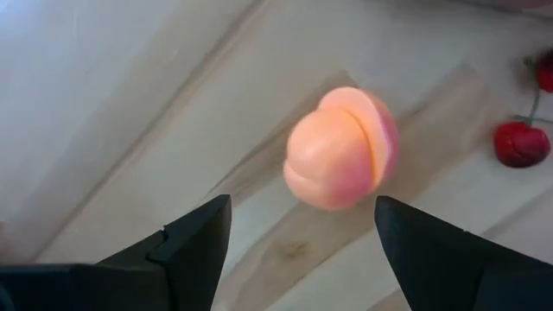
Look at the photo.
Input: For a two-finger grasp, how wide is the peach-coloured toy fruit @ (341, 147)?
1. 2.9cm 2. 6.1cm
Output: 2.
